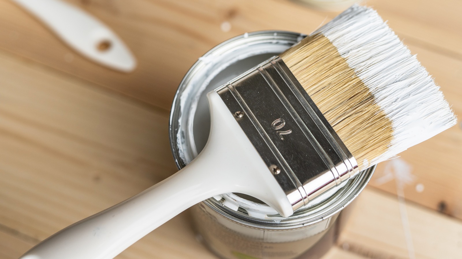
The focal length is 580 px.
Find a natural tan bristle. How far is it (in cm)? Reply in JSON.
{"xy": [368, 86], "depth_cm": 29.3}
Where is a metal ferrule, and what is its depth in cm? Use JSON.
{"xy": [288, 131], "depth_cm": 28.5}
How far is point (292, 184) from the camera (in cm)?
27.6
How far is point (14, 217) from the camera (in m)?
0.389
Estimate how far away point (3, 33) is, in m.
0.427
